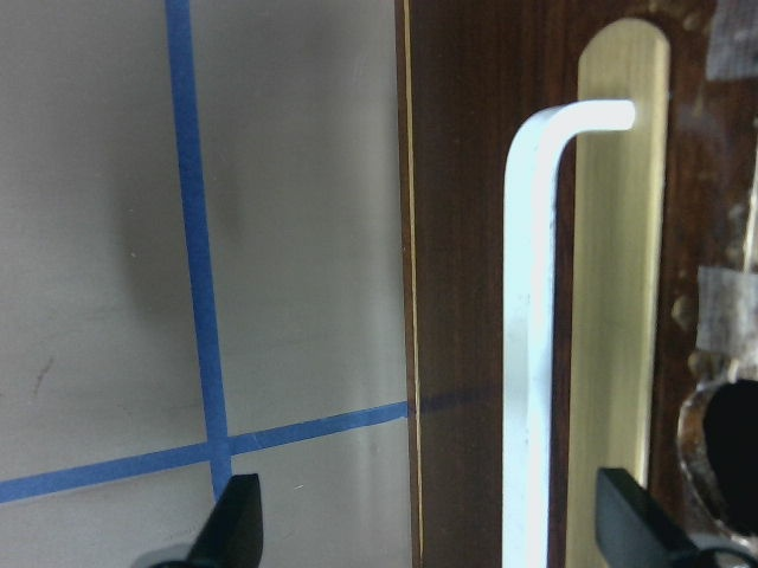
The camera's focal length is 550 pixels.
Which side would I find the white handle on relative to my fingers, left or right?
right

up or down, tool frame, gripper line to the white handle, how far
up 9.5 cm

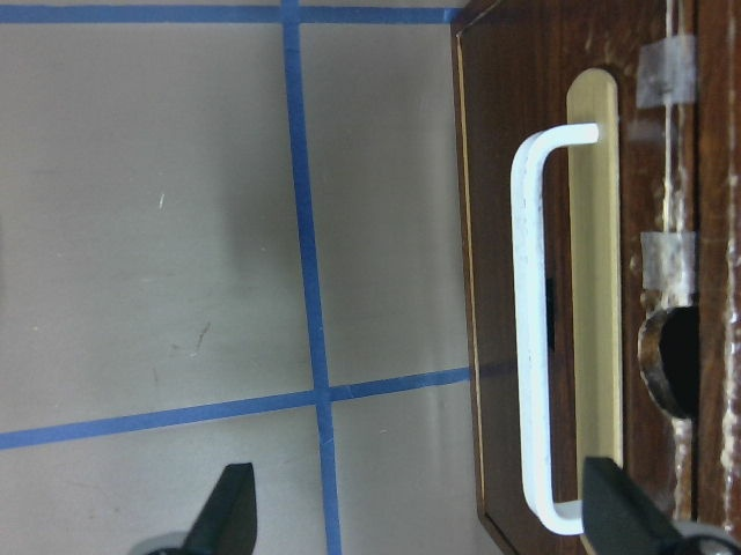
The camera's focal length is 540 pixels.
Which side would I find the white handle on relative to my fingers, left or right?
right

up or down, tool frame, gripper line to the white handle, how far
down 4.7 cm

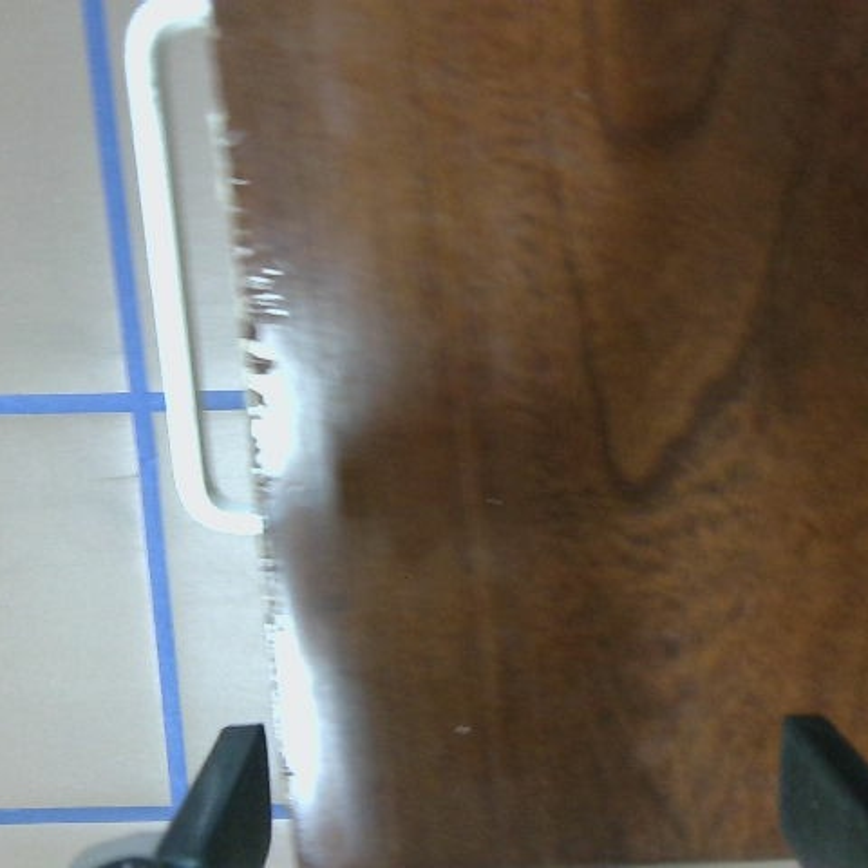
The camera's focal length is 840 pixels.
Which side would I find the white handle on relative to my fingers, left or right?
left

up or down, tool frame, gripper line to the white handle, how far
up 2.4 cm

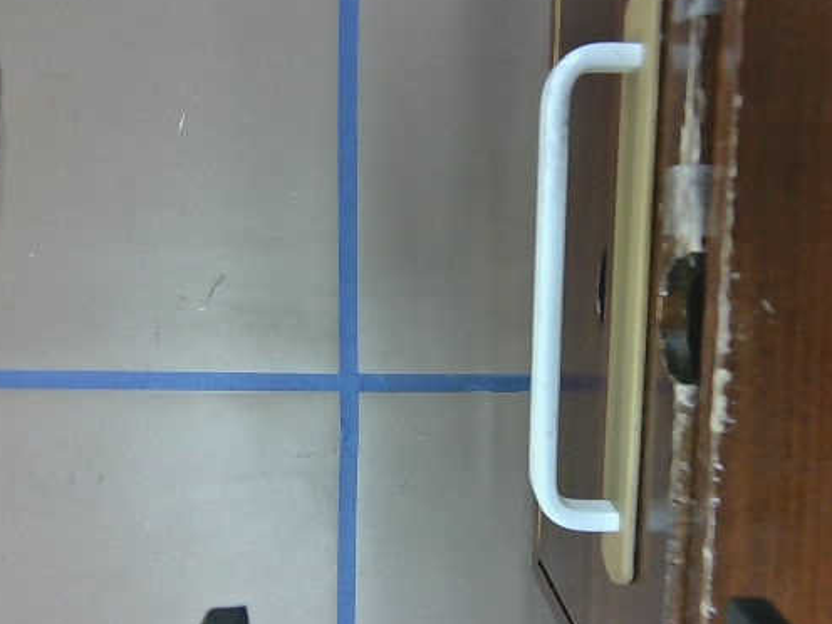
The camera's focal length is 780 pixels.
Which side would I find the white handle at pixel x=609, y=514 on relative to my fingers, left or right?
right

